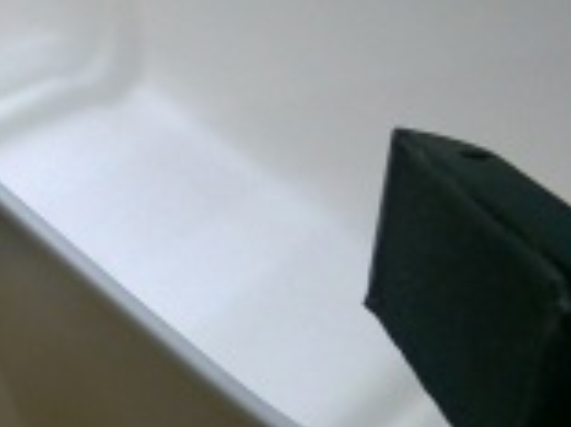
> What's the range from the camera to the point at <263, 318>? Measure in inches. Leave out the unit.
10.3
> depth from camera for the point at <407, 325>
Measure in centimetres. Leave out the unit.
10.8
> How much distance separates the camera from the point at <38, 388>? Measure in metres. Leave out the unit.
0.110
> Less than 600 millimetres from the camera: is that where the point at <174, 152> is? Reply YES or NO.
YES
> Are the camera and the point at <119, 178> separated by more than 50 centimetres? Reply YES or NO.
NO
